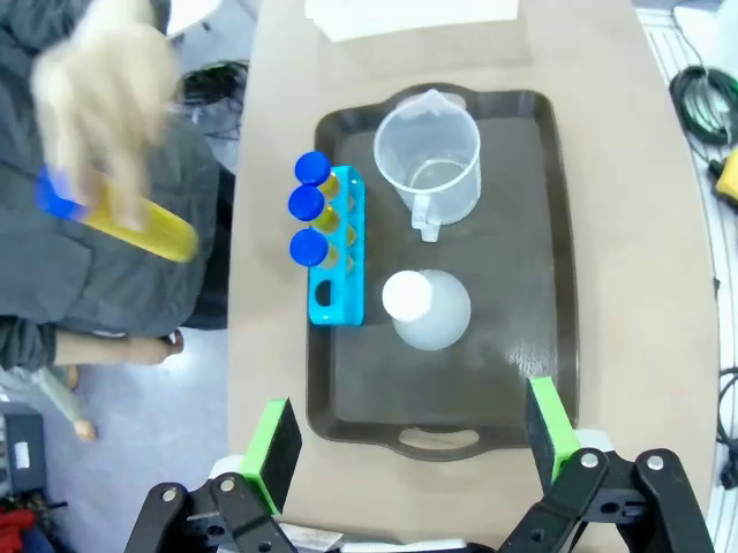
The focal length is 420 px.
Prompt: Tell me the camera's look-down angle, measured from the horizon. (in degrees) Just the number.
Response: 71

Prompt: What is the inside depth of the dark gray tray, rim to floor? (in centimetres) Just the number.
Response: 2.5

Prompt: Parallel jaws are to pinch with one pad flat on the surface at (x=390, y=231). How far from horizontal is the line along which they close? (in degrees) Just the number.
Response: 89

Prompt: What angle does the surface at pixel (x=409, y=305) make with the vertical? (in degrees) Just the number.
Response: 87

